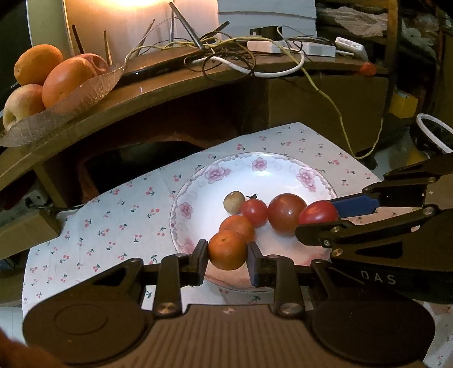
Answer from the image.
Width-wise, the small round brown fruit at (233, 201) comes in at 19 millimeters.
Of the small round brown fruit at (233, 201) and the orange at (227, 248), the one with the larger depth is the small round brown fruit.
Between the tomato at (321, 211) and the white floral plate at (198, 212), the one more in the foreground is the tomato.
